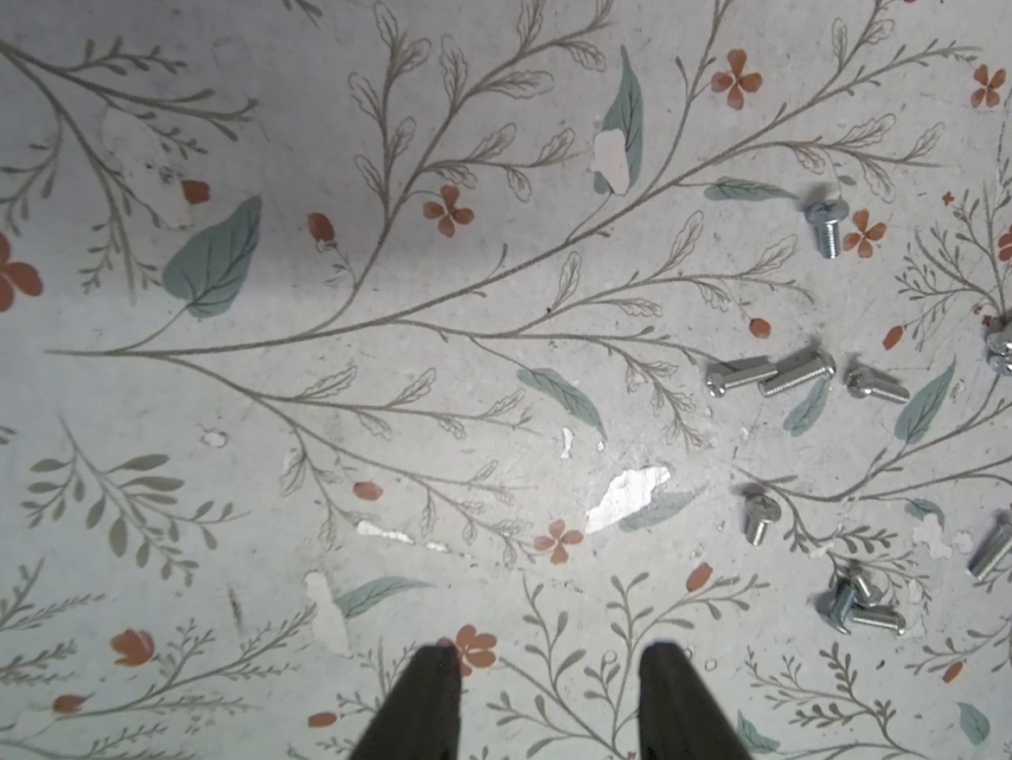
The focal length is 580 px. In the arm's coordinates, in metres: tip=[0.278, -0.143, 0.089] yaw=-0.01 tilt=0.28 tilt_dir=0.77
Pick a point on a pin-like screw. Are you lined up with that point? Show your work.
Pin-like screw: at (810, 365)
Spot straight below the gripper: (504, 447)
Gap right in the picture ≈ 0.096 m
Gap up in the picture ≈ 0.020 m
Picture right, in the arm's axes = (cos(yaw), sin(yaw)) = (cos(-0.01), sin(-0.01)) = (1.000, -0.010)
Picture up, in the arm's axes = (-sin(yaw), cos(yaw)) = (0.010, 1.000)
Move = gap right × picture right + gap up × picture up = 0.096 × (1.000, -0.010) + 0.020 × (0.010, 1.000) = (0.096, 0.019) m
New position = tip + move = (0.278, -0.143) + (0.096, 0.019) = (0.374, -0.124) m
Distance to move = √(0.096² + 0.019²) = 0.098 m
Lined up (within 0.02 m)? 0.098 ≥ 0.02, so no
